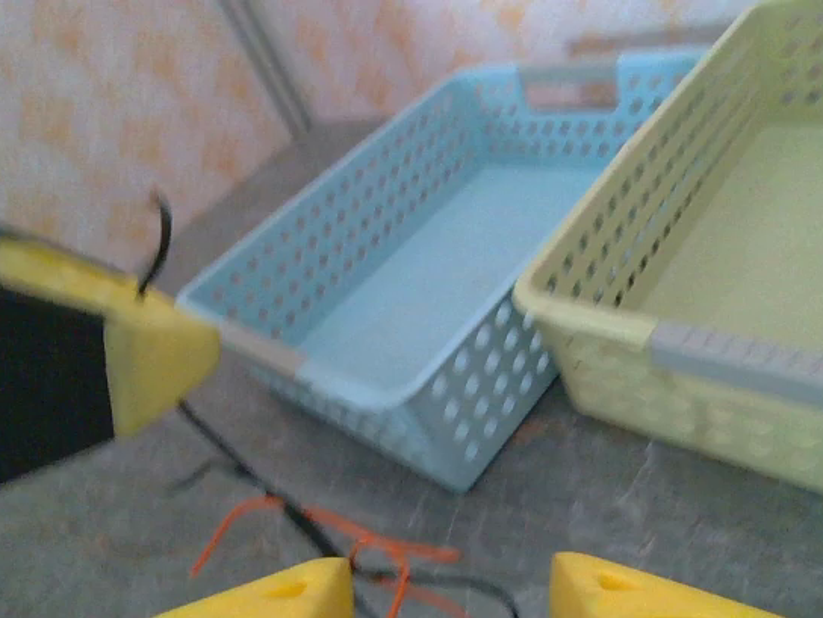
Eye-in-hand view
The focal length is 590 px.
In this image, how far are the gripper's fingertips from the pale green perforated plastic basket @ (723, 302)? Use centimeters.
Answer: about 26.5 centimeters
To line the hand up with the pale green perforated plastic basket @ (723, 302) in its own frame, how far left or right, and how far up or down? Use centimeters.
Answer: 14.4 centimeters to the right / 3.5 centimeters down
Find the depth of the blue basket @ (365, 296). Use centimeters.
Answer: about 43.4 centimeters
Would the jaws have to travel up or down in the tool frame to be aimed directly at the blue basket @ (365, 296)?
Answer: down
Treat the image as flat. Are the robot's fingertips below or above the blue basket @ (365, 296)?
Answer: below
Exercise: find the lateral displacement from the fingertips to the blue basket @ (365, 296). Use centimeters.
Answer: 6.0 centimeters to the left
